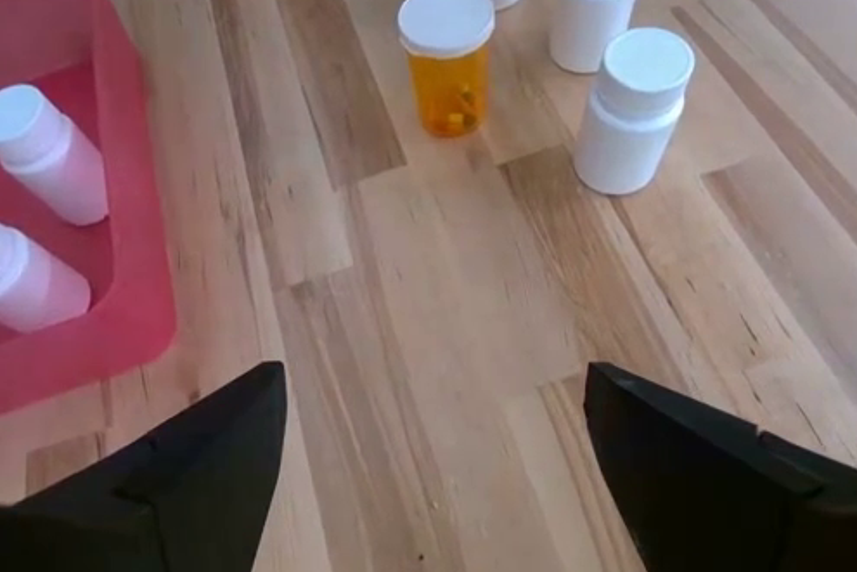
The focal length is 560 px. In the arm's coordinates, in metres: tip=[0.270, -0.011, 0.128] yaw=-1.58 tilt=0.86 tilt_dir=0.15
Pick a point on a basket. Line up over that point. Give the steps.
Basket: at (139, 182)
Going straight down, the gripper lands at: (479, 488)
Gap right in the picture: about -0.165 m
Gap up in the picture: about 0.151 m
Picture right, in the arm's axes = (cos(yaw), sin(yaw)) = (cos(-1.58), sin(-1.58)) = (-0.009, -1.000)
Picture up, in the arm's axes = (-sin(yaw), cos(yaw)) = (1.000, -0.009)
Move = gap right * picture right + gap up * picture up = -0.165 * (-0.009, -1.000) + 0.151 * (1.000, -0.009) = (0.152, 0.164) m
New position = tip + move = (0.270, -0.011) + (0.152, 0.164) = (0.422, 0.153) m
Distance to move = sqrt(0.152^2 + 0.164^2) = 0.224 m
Lined up before moving (within 0.02 m)? 0.224 >= 0.02, so no
